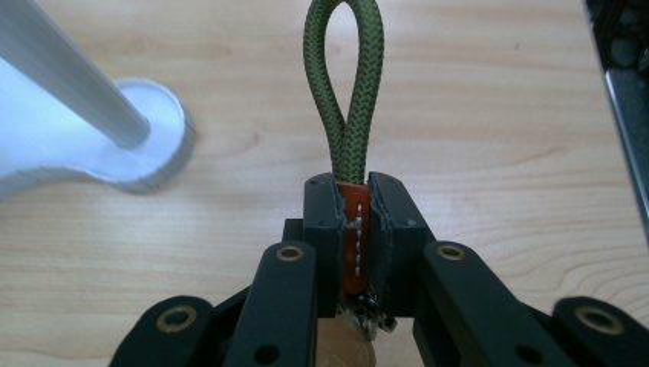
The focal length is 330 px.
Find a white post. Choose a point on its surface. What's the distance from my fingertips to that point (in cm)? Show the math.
Where the fingertips would meet: pixel (350, 202), depth ≈ 11.2 cm
White post: pixel (37, 49), depth ≈ 10.4 cm
Ahead = object depth - fingertip depth = 10.4 - 11.2 = -0.8 cm
Right of the fingertips ≈ -9.9 cm
Down from the fingertips ≈ -4.9 cm
Total distance = √(ahead² + right² + down²) = √((-0.8)² + (-9.9)² + (-4.9)²) = 11.1 cm
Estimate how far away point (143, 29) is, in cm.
20.6
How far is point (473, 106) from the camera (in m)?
0.200
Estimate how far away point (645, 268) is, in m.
0.175
